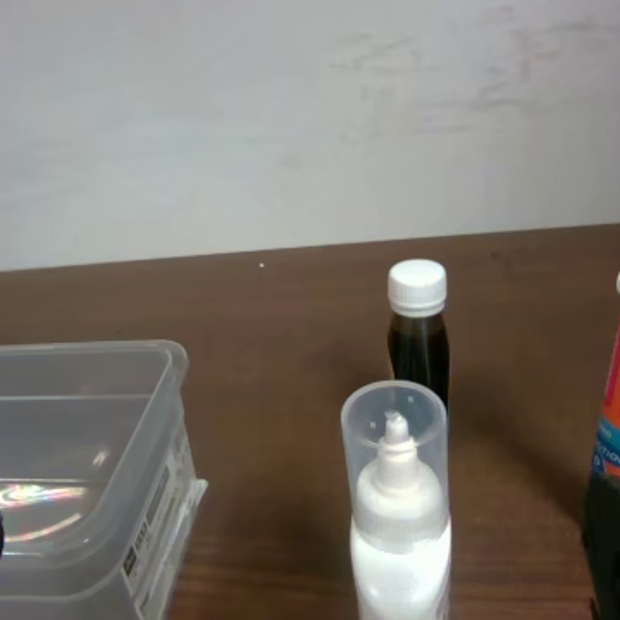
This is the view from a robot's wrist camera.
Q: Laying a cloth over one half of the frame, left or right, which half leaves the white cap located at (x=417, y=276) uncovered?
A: left
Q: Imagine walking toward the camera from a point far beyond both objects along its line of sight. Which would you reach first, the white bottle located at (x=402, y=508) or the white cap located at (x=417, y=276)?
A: the white cap
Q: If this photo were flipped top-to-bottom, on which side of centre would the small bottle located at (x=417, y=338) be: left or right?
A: right
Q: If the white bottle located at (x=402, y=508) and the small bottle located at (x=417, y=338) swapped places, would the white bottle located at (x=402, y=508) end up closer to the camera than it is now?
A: no
